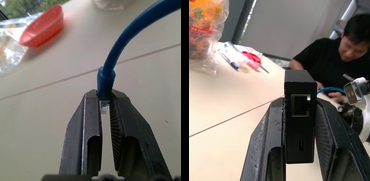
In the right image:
Input: Could you tell me how far apart the person near <341, 56> and the box near <300, 124> really are? Report lengths in inches.
Output: 34.2
Input: Compared with pixel <357, 45>, is the box near <300, 124> farther from the camera?
Output: No
Input: Would you say the person near <341, 56> sits under 22 in away from the camera?
Output: No
Input: Determine whether pixel <351, 90> is located at a distance greater than 30 in from the camera.
Output: No
